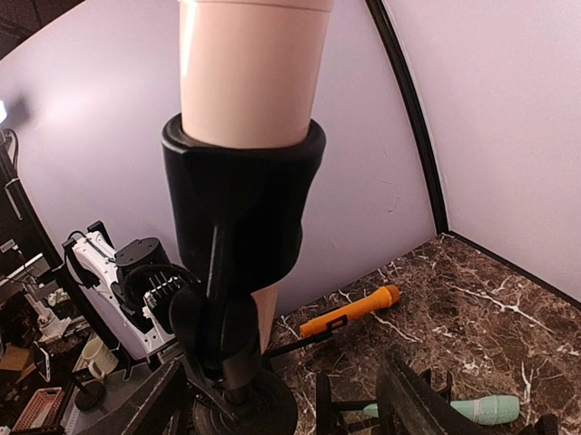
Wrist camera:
Which one, up or down in the camera frame, makes the tool point straight at the teal microphone?
1. up
2. down
2
Tell me the along-axis distance from the gripper's tips to the teal microphone.
1. 46 millimeters
2. 207 millimeters
3. 97 millimeters
3
Left or right of the claw is the teal microphone?
1. left
2. right
2
